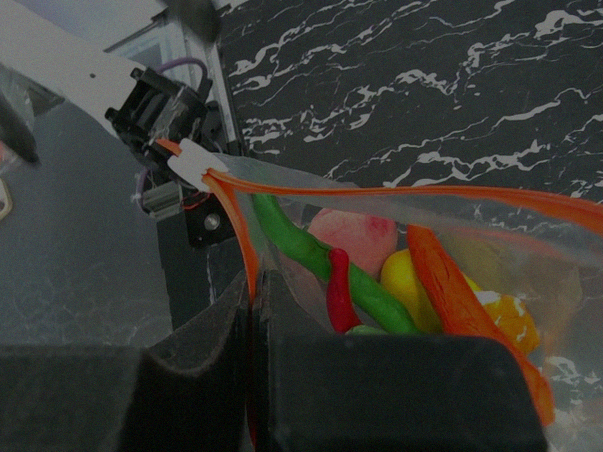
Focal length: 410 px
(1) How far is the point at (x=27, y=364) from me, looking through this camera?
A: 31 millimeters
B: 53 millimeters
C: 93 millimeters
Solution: A
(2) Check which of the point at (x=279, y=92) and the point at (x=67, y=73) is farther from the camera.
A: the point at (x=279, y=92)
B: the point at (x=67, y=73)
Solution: A
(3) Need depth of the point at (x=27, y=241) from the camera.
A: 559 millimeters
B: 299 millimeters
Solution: A
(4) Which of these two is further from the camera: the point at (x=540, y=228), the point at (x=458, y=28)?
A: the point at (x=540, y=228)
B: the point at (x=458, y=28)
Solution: B
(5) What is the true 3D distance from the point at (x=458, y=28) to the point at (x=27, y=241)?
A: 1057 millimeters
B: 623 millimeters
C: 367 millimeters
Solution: B
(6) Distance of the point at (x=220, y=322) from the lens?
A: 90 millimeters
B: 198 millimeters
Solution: A
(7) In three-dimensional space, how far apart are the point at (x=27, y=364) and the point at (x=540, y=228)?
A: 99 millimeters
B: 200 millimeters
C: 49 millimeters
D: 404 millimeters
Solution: D
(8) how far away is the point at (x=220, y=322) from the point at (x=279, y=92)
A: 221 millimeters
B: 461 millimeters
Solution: B
